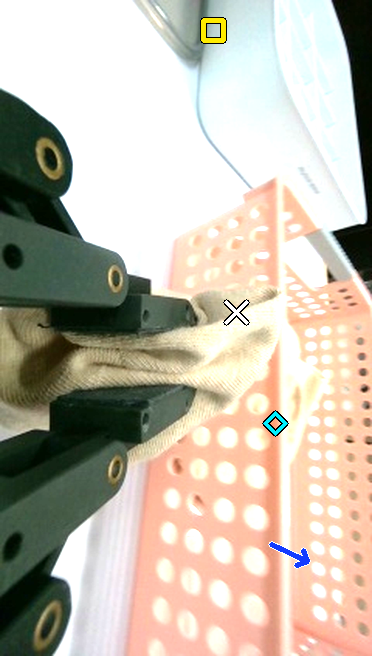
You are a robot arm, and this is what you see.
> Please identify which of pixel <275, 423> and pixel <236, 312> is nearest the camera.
pixel <236, 312>
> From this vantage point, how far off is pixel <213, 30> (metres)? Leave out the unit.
0.295
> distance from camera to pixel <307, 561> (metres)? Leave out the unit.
0.284
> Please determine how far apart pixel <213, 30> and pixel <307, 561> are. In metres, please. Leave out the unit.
0.469
